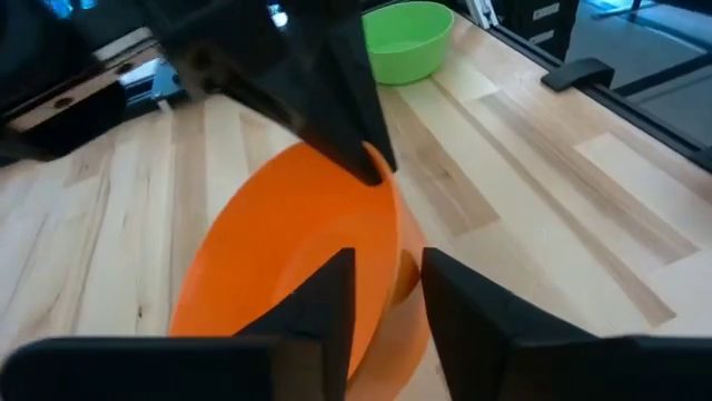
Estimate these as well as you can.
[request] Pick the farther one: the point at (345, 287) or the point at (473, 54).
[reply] the point at (473, 54)
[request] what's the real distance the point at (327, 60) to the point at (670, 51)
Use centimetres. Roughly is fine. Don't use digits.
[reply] two hundred twenty-six centimetres
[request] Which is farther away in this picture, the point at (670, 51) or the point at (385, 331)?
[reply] the point at (670, 51)
